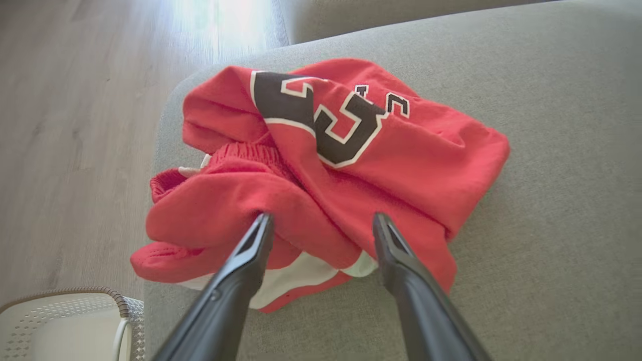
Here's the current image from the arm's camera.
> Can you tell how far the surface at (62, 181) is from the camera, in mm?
About 704 millimetres
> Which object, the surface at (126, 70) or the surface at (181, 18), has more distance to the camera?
The surface at (181, 18)
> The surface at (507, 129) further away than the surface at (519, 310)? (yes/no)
Yes
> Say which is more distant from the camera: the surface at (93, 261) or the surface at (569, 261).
The surface at (93, 261)
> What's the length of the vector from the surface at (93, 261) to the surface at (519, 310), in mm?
About 815 millimetres
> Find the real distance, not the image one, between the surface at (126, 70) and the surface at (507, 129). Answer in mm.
About 1244 millimetres
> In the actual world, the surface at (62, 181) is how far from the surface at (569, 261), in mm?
About 1098 millimetres
